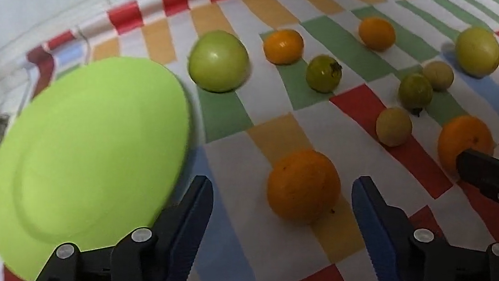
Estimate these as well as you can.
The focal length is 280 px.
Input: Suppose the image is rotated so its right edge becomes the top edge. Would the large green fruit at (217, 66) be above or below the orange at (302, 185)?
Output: Below
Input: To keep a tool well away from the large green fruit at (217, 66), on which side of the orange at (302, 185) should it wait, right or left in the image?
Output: Right
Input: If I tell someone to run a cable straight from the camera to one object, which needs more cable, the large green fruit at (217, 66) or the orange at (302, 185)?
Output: The large green fruit
